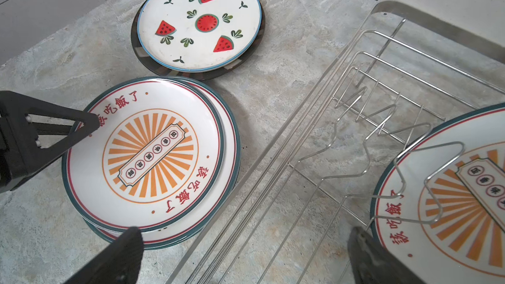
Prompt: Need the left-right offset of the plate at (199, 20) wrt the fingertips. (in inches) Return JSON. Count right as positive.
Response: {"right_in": -2.6}

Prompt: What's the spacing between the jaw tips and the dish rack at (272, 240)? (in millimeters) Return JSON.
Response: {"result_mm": 174}

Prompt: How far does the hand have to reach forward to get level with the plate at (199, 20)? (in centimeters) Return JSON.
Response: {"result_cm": 33.6}

